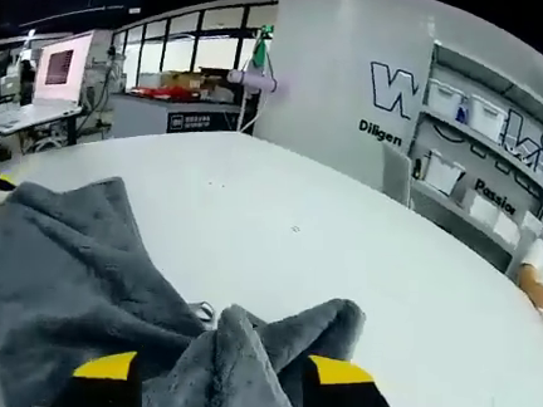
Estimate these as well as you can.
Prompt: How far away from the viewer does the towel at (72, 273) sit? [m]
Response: I'd estimate 0.23 metres.

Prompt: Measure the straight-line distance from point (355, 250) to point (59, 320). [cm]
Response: Looks like 48 centimetres.

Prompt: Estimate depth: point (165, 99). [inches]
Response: About 82 inches.

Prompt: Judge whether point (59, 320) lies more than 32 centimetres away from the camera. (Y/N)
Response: N

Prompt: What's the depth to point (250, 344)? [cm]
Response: Its depth is about 16 centimetres.

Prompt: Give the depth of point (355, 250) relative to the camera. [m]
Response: Maybe 0.49 metres.

